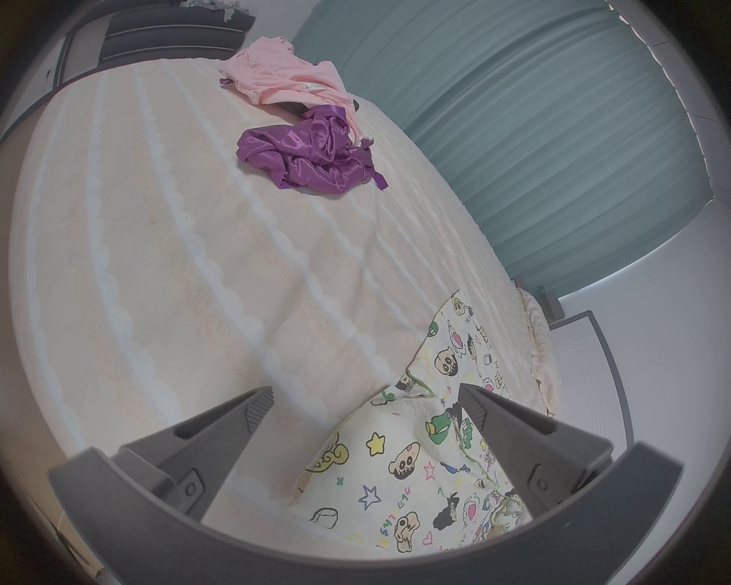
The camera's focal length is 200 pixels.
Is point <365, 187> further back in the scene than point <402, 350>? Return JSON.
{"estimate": true}
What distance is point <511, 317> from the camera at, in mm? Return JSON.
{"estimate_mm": 690}
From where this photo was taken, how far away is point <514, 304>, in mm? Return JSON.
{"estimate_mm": 829}
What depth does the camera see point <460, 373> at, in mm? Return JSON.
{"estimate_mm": 248}
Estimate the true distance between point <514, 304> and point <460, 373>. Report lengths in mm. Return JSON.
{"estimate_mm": 839}
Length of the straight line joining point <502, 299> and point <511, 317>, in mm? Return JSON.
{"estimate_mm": 87}
